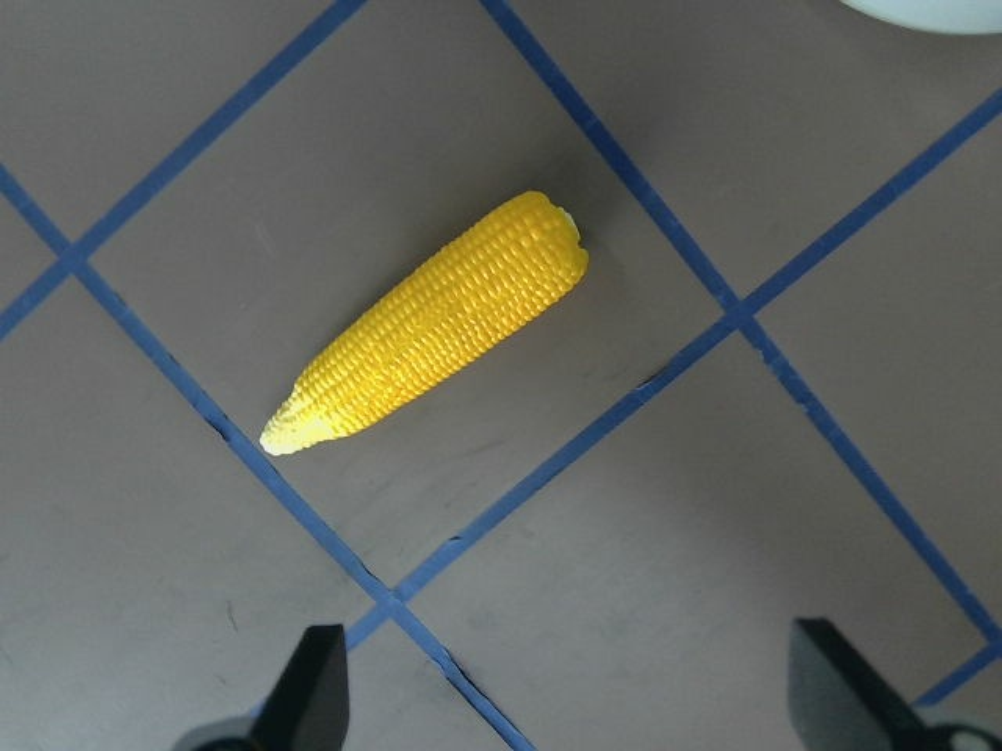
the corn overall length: 18.4 centimetres
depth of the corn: 32.1 centimetres
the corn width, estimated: 4.7 centimetres
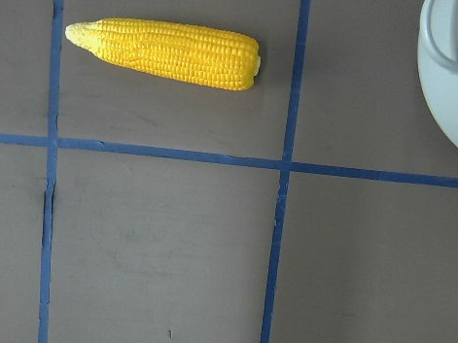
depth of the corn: 40.6 centimetres
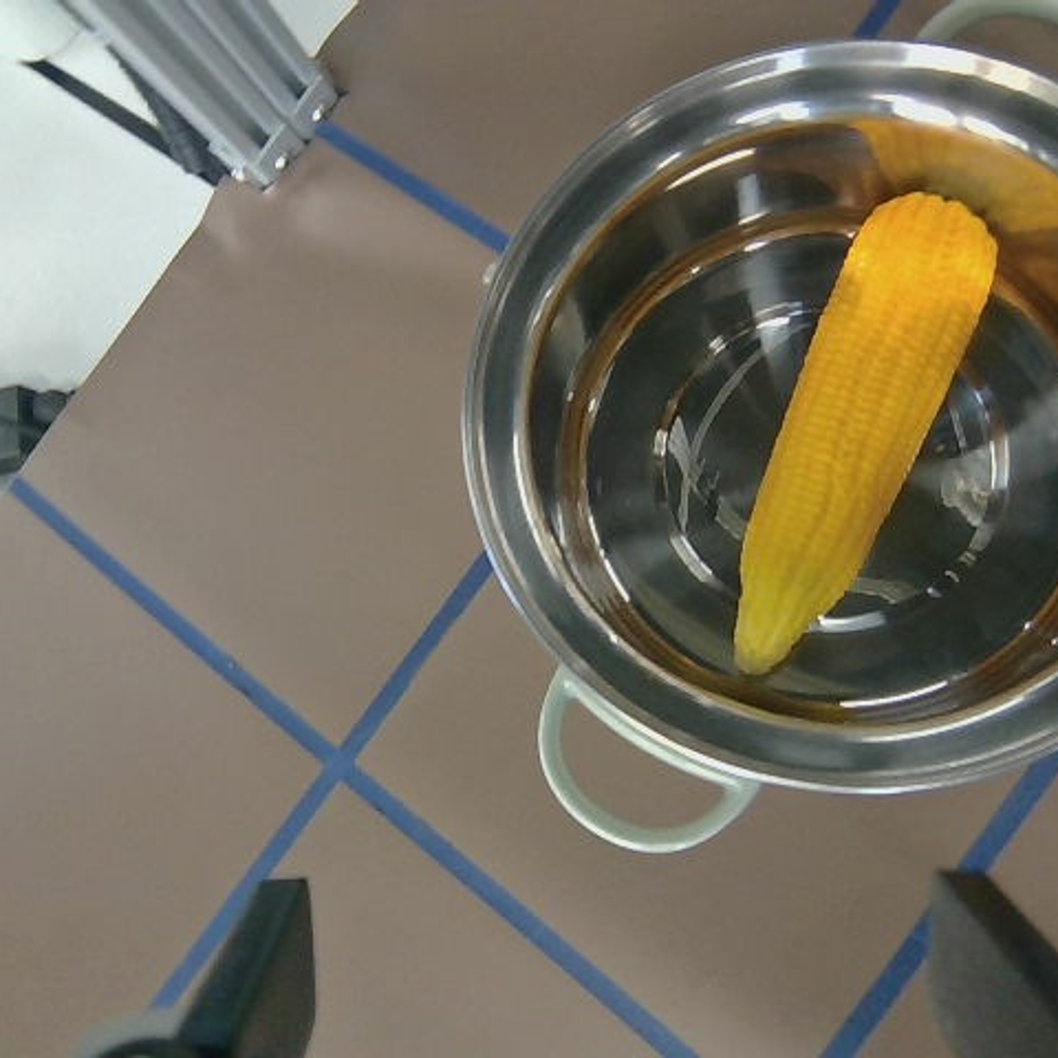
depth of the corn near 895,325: 35.4 centimetres
